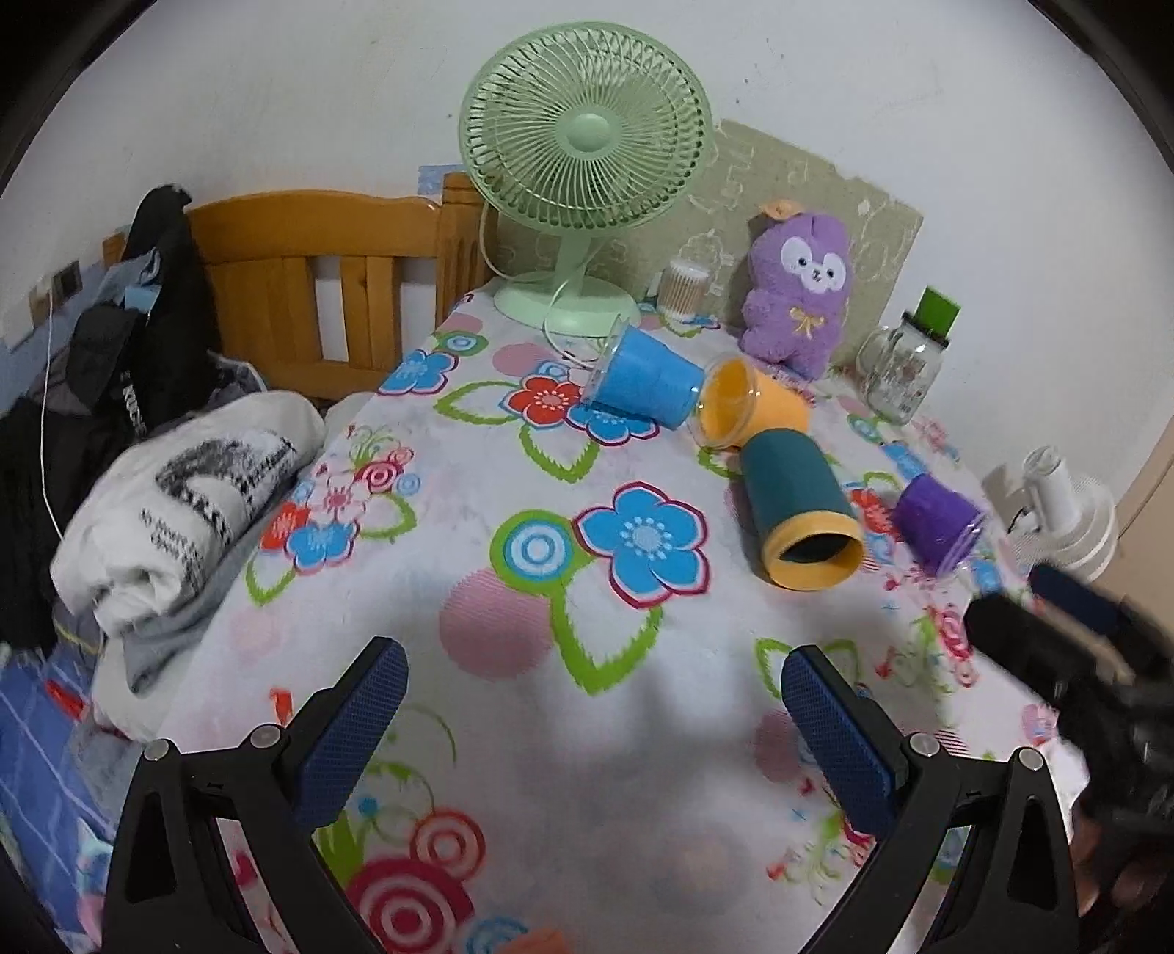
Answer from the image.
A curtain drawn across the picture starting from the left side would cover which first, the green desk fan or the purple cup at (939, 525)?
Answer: the green desk fan
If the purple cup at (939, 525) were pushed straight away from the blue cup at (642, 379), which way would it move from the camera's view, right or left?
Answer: right
